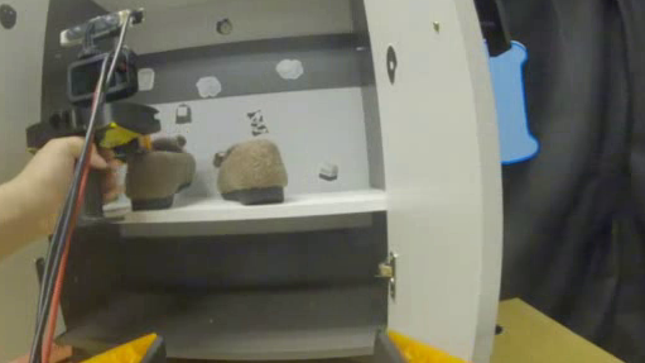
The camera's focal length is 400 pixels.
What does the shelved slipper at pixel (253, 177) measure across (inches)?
3.6 inches
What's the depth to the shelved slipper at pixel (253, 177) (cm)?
48.9 centimetres
